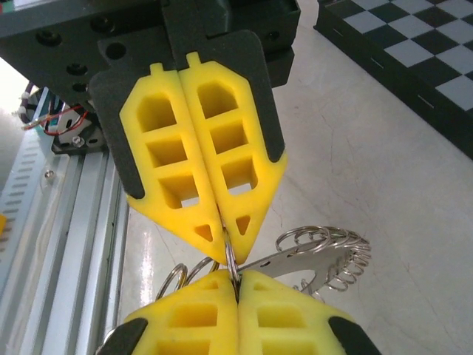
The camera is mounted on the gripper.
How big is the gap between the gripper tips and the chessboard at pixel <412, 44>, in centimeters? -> 39.2
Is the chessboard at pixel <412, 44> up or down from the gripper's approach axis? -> up
